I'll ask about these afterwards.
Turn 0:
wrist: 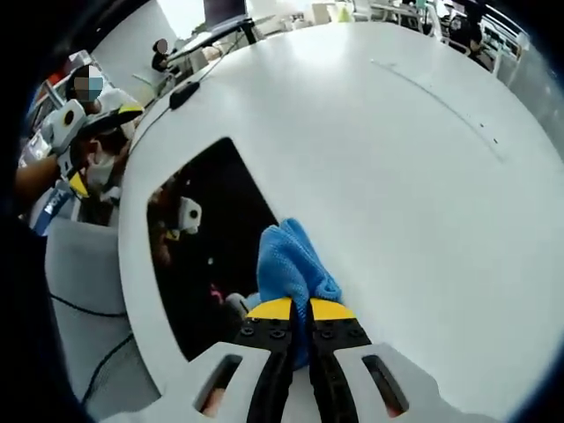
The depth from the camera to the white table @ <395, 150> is 163mm.
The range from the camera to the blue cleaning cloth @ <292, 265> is 119mm.
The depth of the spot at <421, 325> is 102mm.
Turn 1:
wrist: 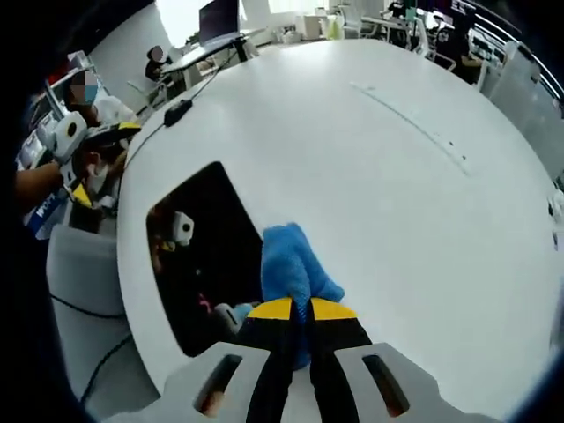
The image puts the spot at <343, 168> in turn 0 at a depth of 167mm.
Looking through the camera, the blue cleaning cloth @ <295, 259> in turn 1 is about 120mm away.
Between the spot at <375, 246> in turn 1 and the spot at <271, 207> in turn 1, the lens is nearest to the spot at <375, 246> in turn 1.
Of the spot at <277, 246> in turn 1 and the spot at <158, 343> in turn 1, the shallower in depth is the spot at <277, 246> in turn 1.
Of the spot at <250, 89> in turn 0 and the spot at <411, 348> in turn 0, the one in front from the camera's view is the spot at <411, 348> in turn 0.
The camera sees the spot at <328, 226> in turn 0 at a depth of 150mm.
